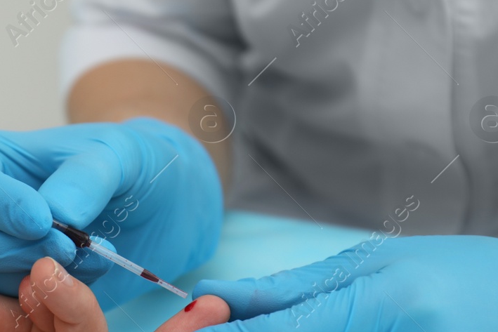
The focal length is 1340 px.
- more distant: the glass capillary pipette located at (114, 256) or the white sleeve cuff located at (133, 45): The white sleeve cuff.
